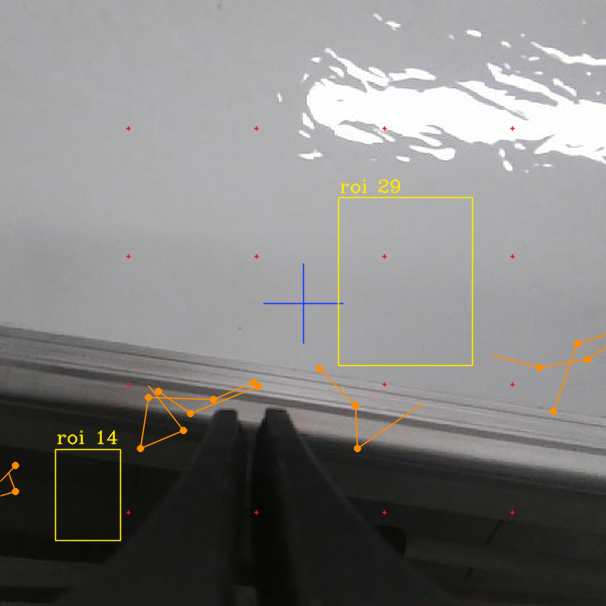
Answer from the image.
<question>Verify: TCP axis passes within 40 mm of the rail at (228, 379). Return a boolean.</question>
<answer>True</answer>
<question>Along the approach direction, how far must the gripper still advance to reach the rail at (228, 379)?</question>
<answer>64 mm</answer>
